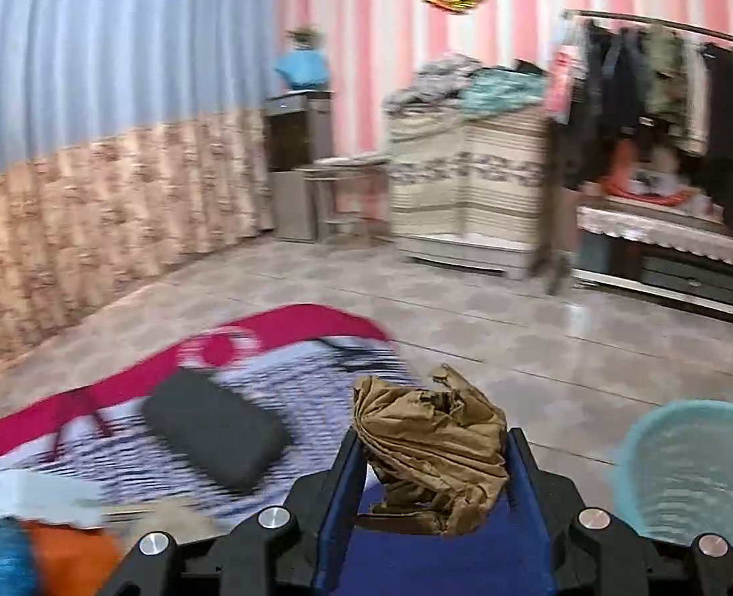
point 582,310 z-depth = 1.565 meters
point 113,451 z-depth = 0.309 meters
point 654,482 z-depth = 0.324 meters
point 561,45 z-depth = 1.377 meters
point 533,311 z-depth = 1.589 meters
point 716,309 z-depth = 1.396 meters
